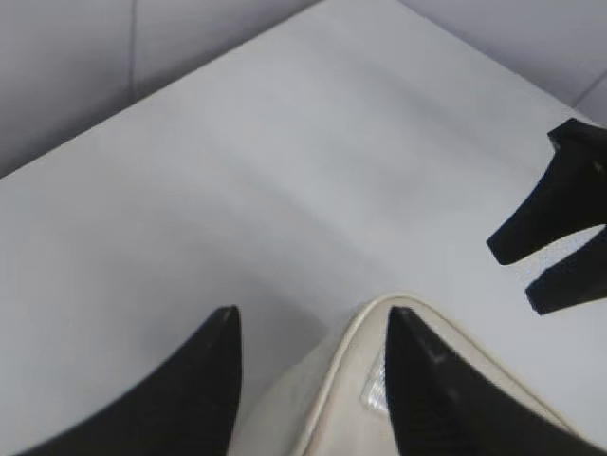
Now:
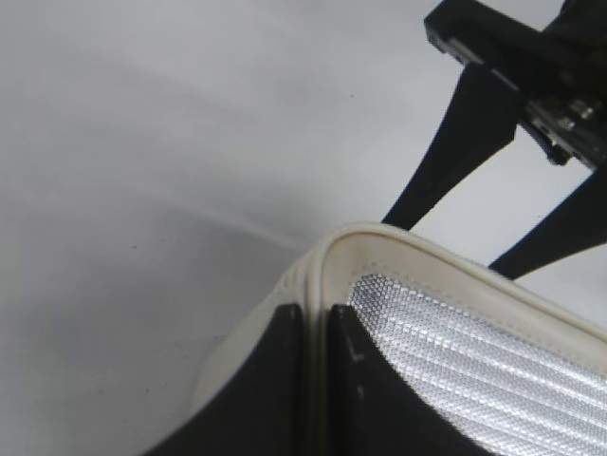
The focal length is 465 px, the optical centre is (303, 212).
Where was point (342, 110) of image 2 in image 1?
[400, 245]
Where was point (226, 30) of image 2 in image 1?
[331, 175]
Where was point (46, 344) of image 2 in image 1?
[168, 333]
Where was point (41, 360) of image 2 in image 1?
[162, 342]
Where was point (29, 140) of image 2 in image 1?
[195, 210]
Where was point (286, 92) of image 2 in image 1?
[363, 222]
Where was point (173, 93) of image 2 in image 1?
[287, 204]
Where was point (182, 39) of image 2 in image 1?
[302, 174]
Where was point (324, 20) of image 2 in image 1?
[401, 183]
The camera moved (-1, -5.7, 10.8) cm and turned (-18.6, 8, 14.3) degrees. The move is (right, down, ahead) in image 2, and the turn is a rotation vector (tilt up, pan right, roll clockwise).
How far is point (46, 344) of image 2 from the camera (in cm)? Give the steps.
Match in image 1: (168, 333)
Lens distortion: small
Without the rotation = (168, 333) rotated by (18.6, -8, -14.3) degrees = (118, 220)
Disparity in y = 220 - 344 = -124 px
Pixels from centre = 220 - 212 = 8 px
Depth = (focal length × move down - pixels from centre × move ahead) / disparity = (465 × (-5.7) - 8 × 10.8) / (-124) = (-2650.5 - 86.4) / (-124) = -2736.9 / (-124) = 22.1 cm
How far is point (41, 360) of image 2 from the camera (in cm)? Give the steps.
Match in image 1: (162, 342)
Lens distortion: small
Without the rotation = (162, 342) rotated by (18.6, -8, -14.3) degrees = (115, 230)
Disparity in y = 230 - 360 = -130 px
Pixels from centre = 230 - 212 = 18 px
Depth = (focal length × move down - pixels from centre × move ahead) / disparity = (465 × (-5.7) - 18 × 10.8) / (-130) = (-2650.5 - 194.4) / (-130) = -2844.9 / (-130) = 21.9 cm
